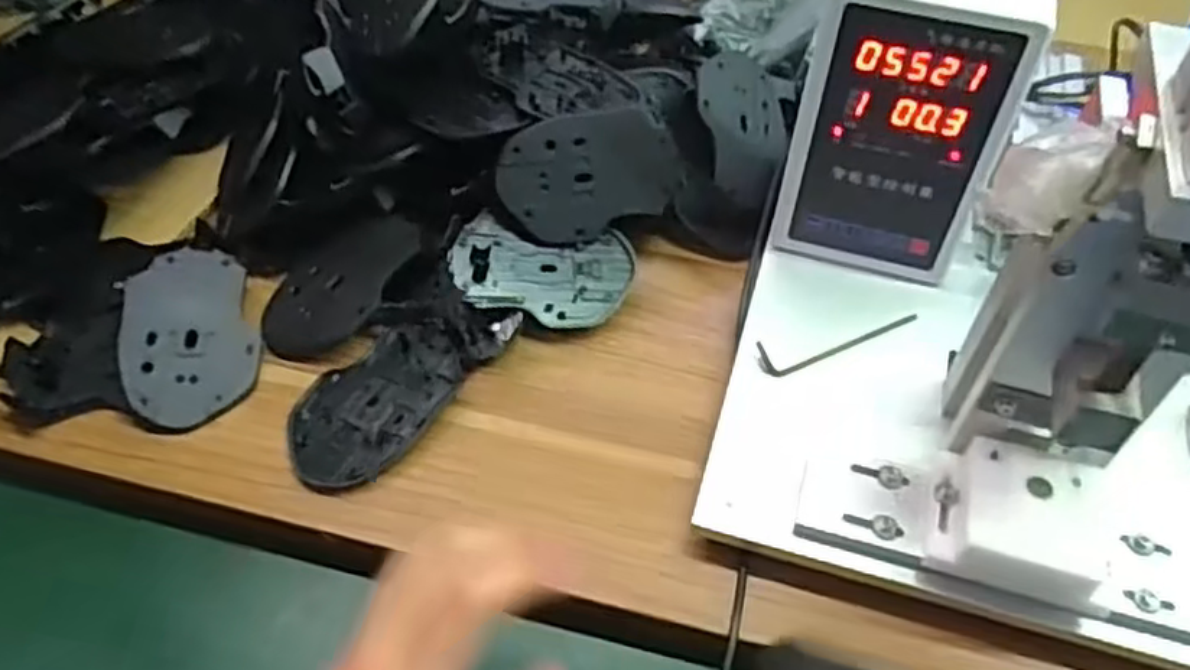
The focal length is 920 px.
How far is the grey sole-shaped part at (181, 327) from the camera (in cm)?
53.4
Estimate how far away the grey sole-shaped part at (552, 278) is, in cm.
55.9
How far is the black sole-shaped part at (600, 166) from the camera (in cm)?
56.8
